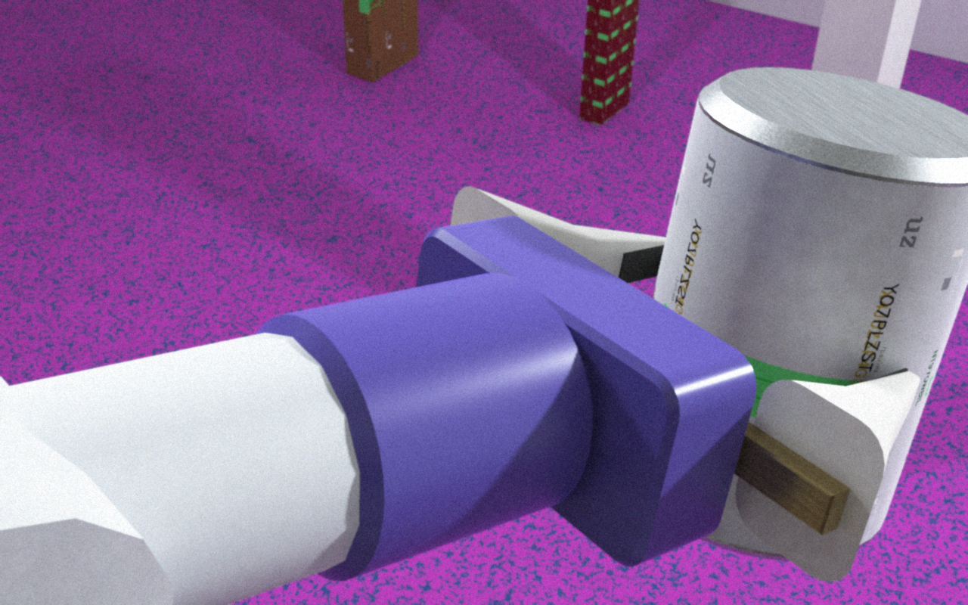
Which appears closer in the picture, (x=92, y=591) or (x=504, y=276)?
(x=92, y=591)

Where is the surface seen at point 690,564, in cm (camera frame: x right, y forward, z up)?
(28.0, 168.0, -35.5)

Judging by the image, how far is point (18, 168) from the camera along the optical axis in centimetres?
246.0

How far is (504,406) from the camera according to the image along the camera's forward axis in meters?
0.23

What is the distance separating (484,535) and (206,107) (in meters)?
1.35

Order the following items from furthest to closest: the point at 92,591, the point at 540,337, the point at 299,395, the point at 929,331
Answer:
the point at 929,331
the point at 540,337
the point at 299,395
the point at 92,591

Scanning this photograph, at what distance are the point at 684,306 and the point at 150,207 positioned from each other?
2.17 m

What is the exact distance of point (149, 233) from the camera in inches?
90.04

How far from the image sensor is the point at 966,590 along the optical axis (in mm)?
1653

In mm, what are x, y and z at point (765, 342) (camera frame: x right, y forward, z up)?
(66, 289, -9)

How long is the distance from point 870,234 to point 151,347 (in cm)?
186.4

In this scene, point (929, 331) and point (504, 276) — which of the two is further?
point (929, 331)

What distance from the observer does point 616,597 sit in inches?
64.26

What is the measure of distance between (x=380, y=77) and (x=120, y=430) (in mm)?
2650

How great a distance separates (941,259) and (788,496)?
2.90 inches

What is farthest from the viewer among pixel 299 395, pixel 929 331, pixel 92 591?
pixel 929 331

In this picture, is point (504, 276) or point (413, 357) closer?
point (413, 357)

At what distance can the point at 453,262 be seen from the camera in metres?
0.28

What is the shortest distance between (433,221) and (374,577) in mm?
860

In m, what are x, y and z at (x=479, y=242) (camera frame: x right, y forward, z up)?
(-0.001, 0.276, 0.013)

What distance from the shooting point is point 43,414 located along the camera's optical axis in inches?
7.54

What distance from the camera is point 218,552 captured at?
0.654ft

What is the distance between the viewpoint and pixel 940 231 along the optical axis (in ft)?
0.90
